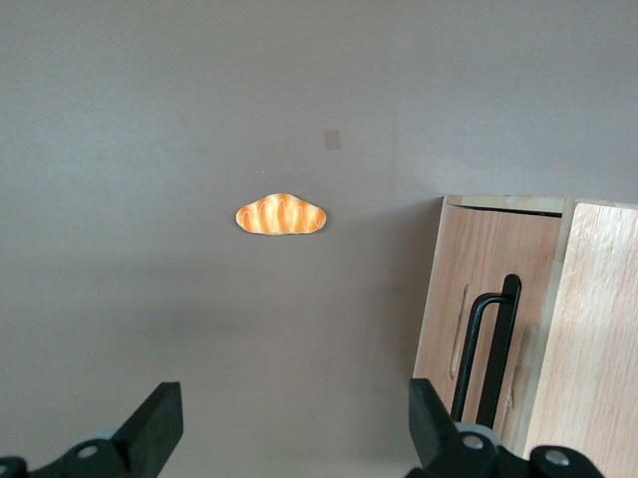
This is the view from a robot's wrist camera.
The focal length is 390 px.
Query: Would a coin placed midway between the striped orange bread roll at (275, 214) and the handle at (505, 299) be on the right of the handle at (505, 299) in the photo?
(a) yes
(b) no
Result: b
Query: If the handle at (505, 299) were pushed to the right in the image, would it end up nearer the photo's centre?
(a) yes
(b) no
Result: b
